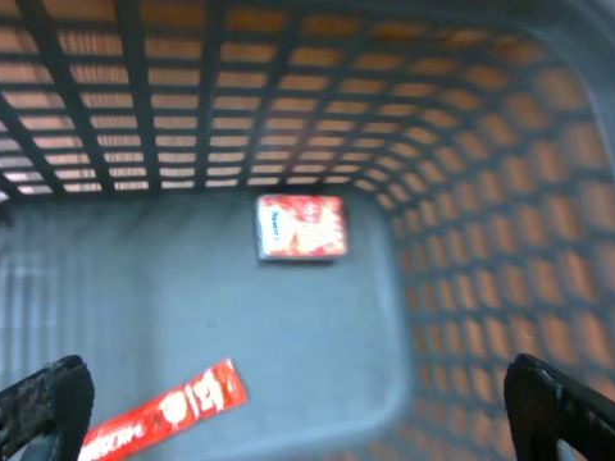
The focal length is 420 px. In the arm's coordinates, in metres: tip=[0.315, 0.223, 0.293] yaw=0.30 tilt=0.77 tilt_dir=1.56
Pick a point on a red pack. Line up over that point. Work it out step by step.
Red pack: pixel (213, 392)
Going straight down, the gripper lands at: (210, 355)
Gap right in the image ≈ 0.003 m
Gap up in the image ≈ -0.029 m
Image right, in the arm's axes = (cos(yaw), sin(yaw)) = (cos(0.30), sin(0.30)) = (0.955, 0.296)
Image up, in the arm's axes = (-sin(yaw), cos(yaw)) = (-0.296, 0.955)
Move = gap right × image right + gap up × image up = 0.003 × (0.955, 0.296) + (-0.029) × (-0.296, 0.955) = (0.011, -0.027) m
New position = tip + move = (0.315, 0.223) + (0.011, -0.027) = (0.326, 0.196) m
Length of the move = √(0.011² + (-0.027)²) = 0.029 m
Lined up to begin with (within 0.02 m)? 0.029 ≥ 0.02, so no
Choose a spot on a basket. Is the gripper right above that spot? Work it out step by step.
Basket: pixel (76, 245)
Going straight down, the gripper lands at: (210, 355)
Gap right in the image ≈ -0.114 m
Gap up in the image ≈ 0.085 m
Image right, in the arm's axes = (cos(yaw), sin(yaw)) = (cos(0.30), sin(0.30)) = (0.955, 0.296)
Image up, in the arm's axes = (-sin(yaw), cos(yaw)) = (-0.296, 0.955)
Move = gap right × image right + gap up × image up = -0.114 × (0.955, 0.296) + 0.085 × (-0.296, 0.955) = (-0.134, 0.047) m
New position = tip + move = (0.315, 0.223) + (-0.134, 0.047) = (0.181, 0.270) m
Length of the move = √((-0.134)² + 0.047²) = 0.142 m
Lined up (within 0.02 m)? 0.142 ≥ 0.02, so no
